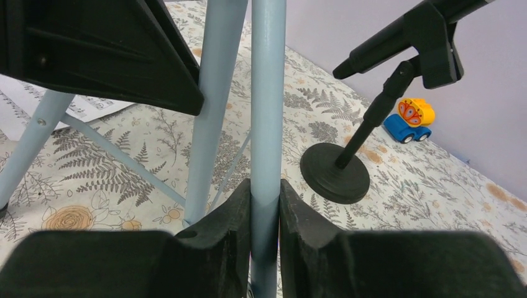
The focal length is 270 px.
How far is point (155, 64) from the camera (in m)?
0.131
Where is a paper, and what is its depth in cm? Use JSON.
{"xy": [20, 93], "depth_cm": 35.4}
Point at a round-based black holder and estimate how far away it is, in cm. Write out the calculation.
Position in the image: (341, 184)
Opposite edges: (304, 153), (365, 194)
Size in the image = √((365 - 304)² + (194 - 153)²) = 73 px
True size ≈ 10.6 cm
Distance from the camera = focal length · true size / size in the image = 270 · 10.6 / 73 = 39.2 cm
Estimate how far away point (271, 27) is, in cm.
10.3
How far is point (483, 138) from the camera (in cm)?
51.4
